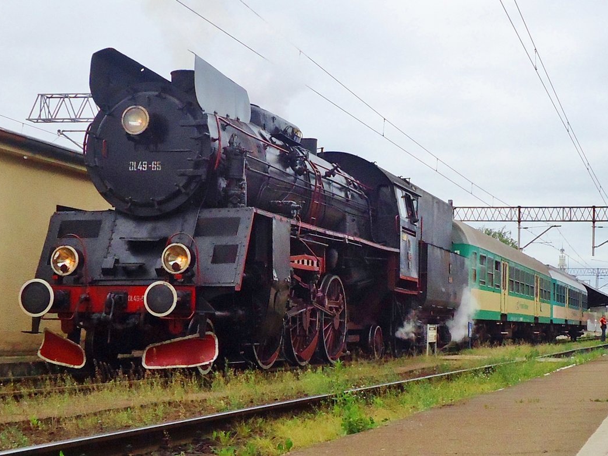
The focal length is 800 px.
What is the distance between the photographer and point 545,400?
345 inches

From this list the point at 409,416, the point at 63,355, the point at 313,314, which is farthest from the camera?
the point at 313,314

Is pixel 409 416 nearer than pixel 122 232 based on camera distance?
Yes

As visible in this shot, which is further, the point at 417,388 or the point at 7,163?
the point at 7,163

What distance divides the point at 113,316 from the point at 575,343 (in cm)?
2688

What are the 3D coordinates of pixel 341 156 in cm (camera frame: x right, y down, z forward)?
(70, -131, 1484)

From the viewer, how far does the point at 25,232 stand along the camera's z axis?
40.0ft

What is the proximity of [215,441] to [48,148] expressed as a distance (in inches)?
292

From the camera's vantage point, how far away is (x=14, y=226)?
1201 cm

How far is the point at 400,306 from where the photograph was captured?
15052 mm

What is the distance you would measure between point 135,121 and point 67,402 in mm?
3713

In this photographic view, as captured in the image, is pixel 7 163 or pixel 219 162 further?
pixel 7 163

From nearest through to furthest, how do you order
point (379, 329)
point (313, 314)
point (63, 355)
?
point (63, 355) → point (313, 314) → point (379, 329)

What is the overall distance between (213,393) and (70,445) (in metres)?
3.71

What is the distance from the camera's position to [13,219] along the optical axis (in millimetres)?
11976

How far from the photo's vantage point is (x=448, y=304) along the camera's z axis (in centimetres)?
1686

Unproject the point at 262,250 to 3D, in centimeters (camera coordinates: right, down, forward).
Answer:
(-50, 27, 964)

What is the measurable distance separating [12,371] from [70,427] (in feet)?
14.7

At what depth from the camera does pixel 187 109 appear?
31.7 feet

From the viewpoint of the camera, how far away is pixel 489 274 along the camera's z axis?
21156 millimetres

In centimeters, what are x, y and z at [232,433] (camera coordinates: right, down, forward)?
(-58, 167, 652)

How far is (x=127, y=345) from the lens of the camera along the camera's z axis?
10.0 meters

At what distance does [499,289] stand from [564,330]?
49.2 ft
